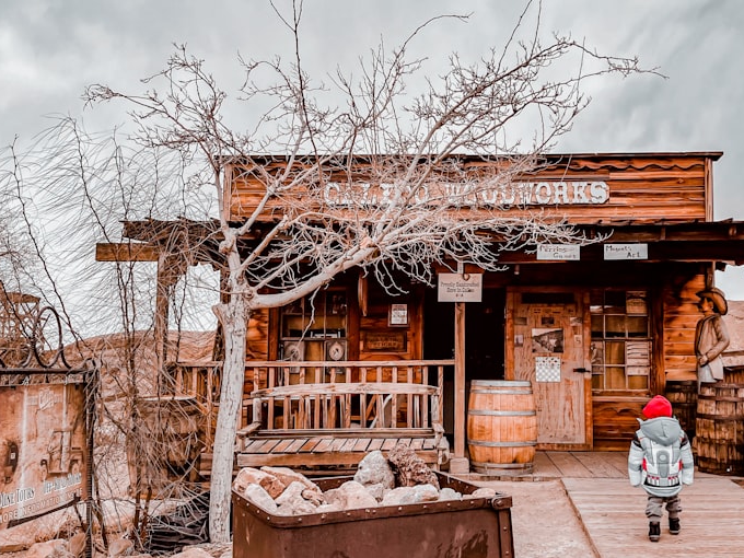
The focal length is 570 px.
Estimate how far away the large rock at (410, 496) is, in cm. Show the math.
Edge pixels: (381, 501), (439, 494)
Physical size ≈ 30.9 cm
Size in pixels = √((439 - 381)² + (501 - 494)²) = 58 px
Distance = focal length × physical size / size in pixels = 570 × 30.9 / 58 = 303.7 cm
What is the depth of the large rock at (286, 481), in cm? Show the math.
Edge pixels: (261, 467), (321, 495)
Physical size ≈ 38.0 cm
Size in pixels = √((321 - 261)² + (495 - 467)²) = 66 px
Distance = focal length × physical size / size in pixels = 570 × 38.0 / 66 = 328.2 cm
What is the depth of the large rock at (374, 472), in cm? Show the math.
Edge pixels: (353, 477), (394, 477)
Physical size ≈ 27.8 cm
Size in pixels = 394 - 353 = 41 px
Distance = focal length × physical size / size in pixels = 570 × 27.8 / 41 = 386.5 cm
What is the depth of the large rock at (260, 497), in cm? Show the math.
Edge pixels: (245, 488), (277, 512)
Physical size ≈ 19.2 cm
Size in pixels = √((277 - 245)² + (512 - 488)²) = 40 px
Distance = focal length × physical size / size in pixels = 570 × 19.2 / 40 = 273.6 cm
